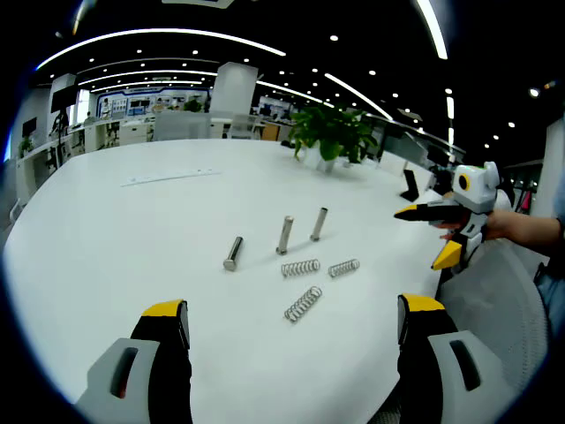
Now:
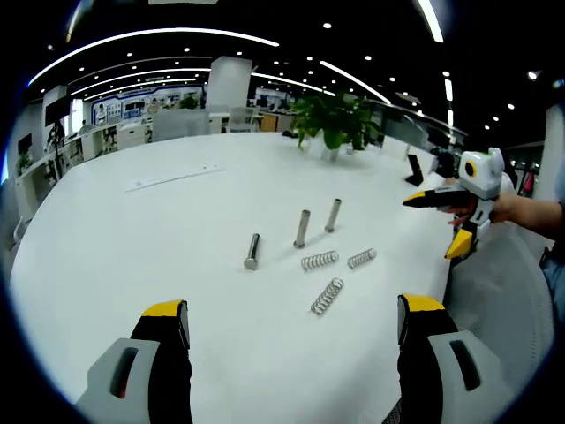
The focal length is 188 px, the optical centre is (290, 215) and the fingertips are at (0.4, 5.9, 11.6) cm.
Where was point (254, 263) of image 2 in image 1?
[233, 265]
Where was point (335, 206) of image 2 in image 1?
[321, 215]
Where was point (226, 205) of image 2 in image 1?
[215, 207]
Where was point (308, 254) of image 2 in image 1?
[289, 261]
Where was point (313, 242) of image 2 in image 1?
[296, 249]
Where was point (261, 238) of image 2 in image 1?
[244, 242]
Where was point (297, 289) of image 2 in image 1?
[274, 294]
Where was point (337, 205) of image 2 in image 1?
[323, 214]
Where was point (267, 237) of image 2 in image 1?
[249, 241]
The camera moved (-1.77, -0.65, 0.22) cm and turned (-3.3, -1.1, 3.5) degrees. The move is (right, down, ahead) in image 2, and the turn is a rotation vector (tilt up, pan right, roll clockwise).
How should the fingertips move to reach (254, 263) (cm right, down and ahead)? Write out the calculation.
Match in image 1: (233, 265)
Lens distortion: too large to triangulate
Depth ≈ 21.9 cm
Right of the camera ≈ -4.3 cm
Down from the camera ≈ 5.8 cm
From the fingertips = (right, down, depth) − fingertips = (-4.3, 5.8, 21.9) − (0.4, 5.9, 11.6) = (-4.7, -0.1, 10.3) cm
Would the fingertips close on that exact spot? no
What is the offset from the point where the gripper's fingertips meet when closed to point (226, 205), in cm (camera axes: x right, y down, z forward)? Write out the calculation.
Match in image 1: (215, 207)
Lens distortion: small
With the camera's turn undone = (215, 207) rotated by (3.3, 1.1, -3.5) degrees = (218, 201)
Shift in x = 218 − 226 = -8 px, too small to triangulate
Depth ≈ 33.9 cm
Right of the camera ≈ -12.0 cm
Down from the camera ≈ -1.8 cm
From the fingertips = (right, down, depth) − fingertips = (-12.0, -1.8, 33.9) − (0.4, 5.9, 11.6) = (-12.4, -7.7, 22.3) cm
Would the fingertips close on that exact spot? no
